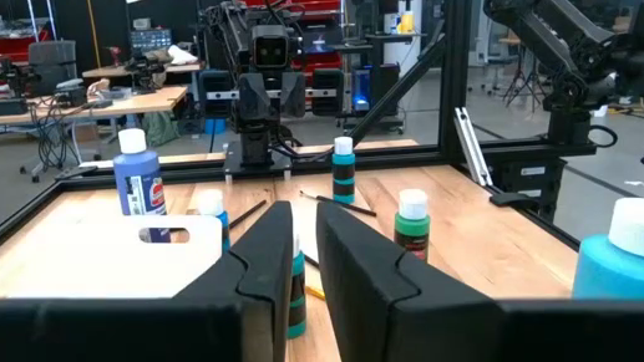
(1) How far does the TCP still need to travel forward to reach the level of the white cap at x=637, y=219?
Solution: 82 mm.
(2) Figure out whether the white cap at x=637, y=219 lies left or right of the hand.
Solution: Right.
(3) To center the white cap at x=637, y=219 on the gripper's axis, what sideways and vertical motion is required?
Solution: Right: 175 mm, then down: 45 mm.
